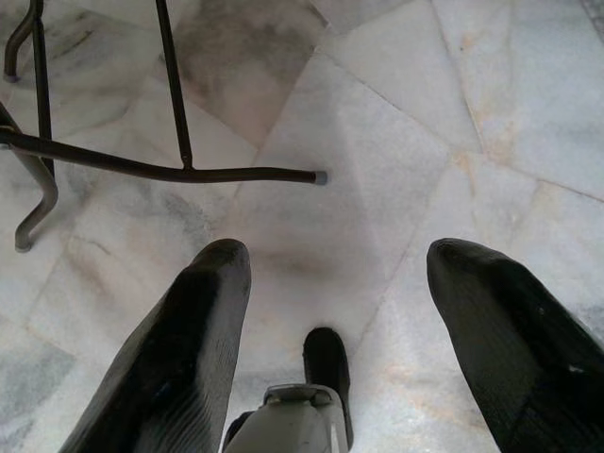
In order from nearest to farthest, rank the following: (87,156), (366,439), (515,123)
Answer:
(87,156)
(366,439)
(515,123)

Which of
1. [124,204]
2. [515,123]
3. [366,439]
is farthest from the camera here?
[124,204]

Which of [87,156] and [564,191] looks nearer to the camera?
[87,156]

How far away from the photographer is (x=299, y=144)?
72.9 cm

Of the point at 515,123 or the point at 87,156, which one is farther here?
the point at 515,123

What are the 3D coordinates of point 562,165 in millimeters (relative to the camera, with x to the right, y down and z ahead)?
(451, -99, 654)

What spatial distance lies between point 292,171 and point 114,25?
59.5 cm

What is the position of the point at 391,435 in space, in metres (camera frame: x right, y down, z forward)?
(0.143, 0.343, 0.608)

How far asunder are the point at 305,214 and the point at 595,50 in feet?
1.981

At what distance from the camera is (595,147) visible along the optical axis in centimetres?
65.2

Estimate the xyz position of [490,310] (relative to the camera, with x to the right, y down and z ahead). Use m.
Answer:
(0.035, 0.017, 0.071)

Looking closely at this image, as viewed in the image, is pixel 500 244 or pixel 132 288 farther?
pixel 132 288

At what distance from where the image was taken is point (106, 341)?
2.358 ft

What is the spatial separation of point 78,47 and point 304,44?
1.749 feet

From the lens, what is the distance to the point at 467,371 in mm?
85

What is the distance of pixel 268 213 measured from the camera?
0.711m

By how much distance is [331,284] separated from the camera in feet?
2.187

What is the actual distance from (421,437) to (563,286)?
0.338 metres

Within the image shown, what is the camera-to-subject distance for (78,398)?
2.320 feet

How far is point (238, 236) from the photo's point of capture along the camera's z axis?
0.712 m

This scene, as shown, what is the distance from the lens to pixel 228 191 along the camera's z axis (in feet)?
2.403

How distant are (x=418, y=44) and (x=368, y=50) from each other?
9.6cm

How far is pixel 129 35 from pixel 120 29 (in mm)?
31
